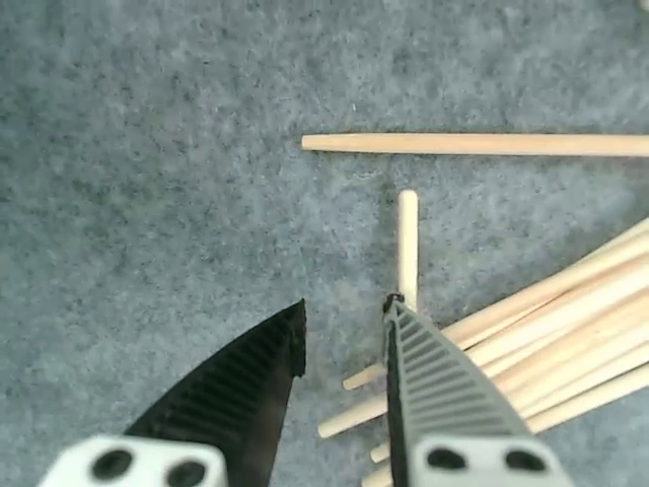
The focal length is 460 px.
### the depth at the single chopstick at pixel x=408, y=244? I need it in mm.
Depth: 145 mm.

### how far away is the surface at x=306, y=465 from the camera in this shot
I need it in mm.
That's 177 mm.

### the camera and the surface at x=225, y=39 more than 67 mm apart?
Yes.

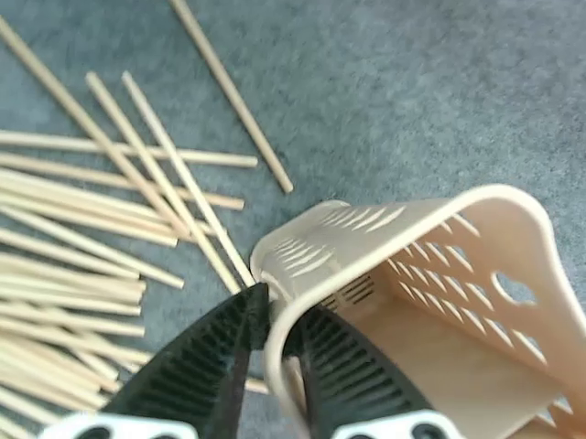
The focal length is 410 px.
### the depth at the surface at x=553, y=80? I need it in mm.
Depth: 308 mm.

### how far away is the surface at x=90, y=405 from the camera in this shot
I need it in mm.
That's 235 mm.

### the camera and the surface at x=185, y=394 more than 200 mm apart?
No.

